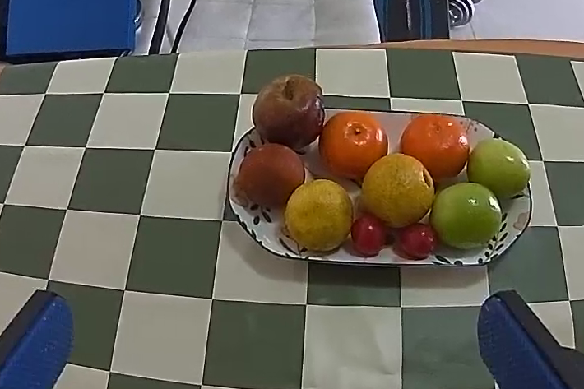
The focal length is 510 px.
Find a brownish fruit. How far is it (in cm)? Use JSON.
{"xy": [289, 104], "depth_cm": 43.4}
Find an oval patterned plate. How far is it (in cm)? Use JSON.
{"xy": [261, 222], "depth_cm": 44.1}
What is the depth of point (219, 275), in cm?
43.2
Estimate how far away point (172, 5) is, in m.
1.205
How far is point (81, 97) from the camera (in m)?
0.564
